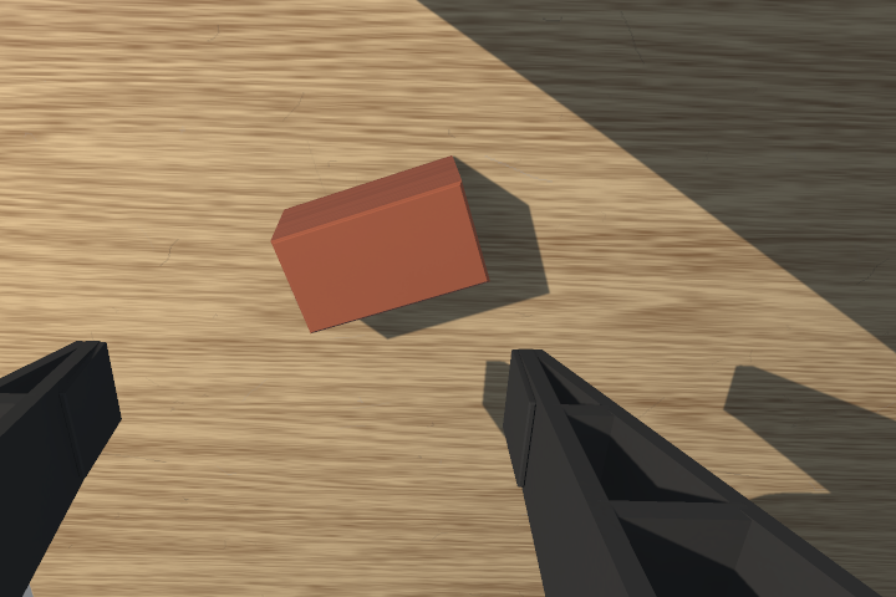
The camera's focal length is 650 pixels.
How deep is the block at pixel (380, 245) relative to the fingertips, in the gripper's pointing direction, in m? 0.077 metres from the fingertips.
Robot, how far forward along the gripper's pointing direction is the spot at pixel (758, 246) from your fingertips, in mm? I'd say 109 millimetres.
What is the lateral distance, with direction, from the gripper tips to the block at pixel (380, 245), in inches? 0.5 inches right, roughly.
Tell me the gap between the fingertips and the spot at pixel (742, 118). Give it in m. Distance is 0.167 metres.
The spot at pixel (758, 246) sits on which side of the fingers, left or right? Right!
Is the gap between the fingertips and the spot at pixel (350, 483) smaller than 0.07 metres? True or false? False
